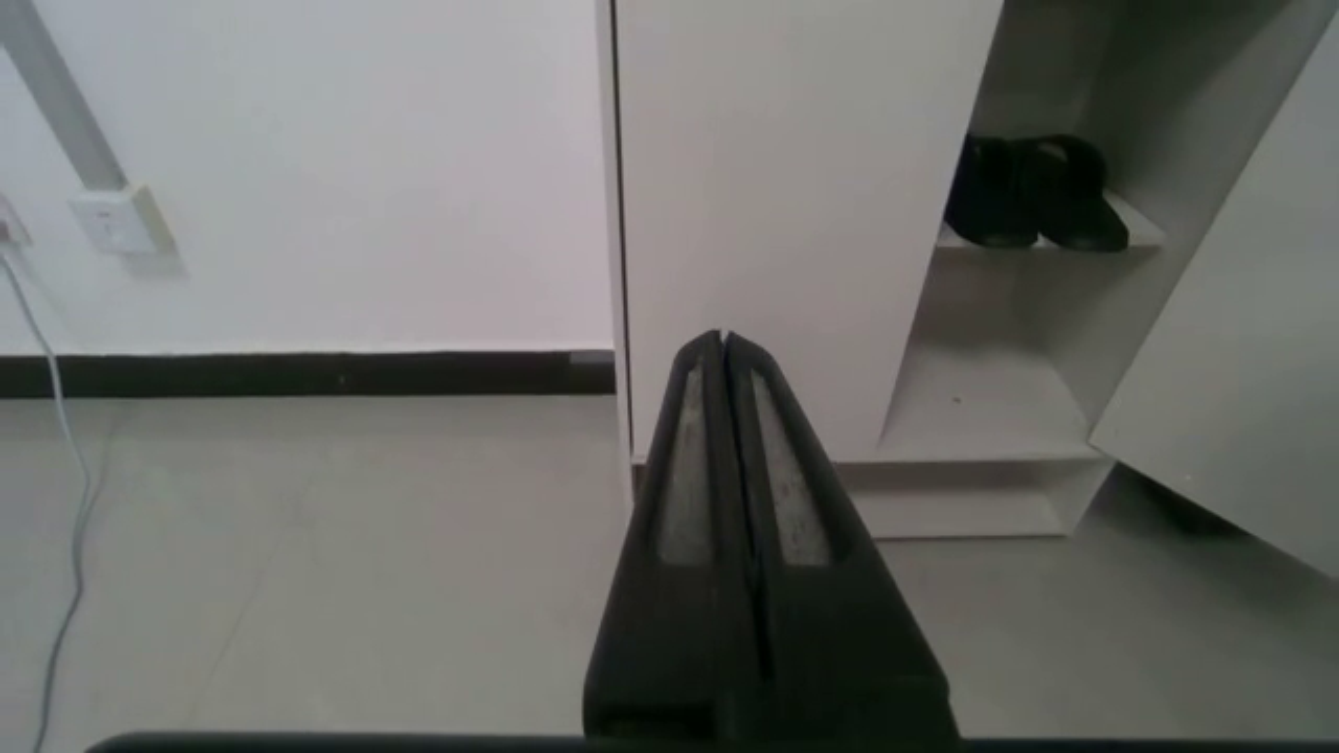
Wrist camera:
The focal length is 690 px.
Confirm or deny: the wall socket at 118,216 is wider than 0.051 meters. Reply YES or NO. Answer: YES
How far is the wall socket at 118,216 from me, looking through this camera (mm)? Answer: 747
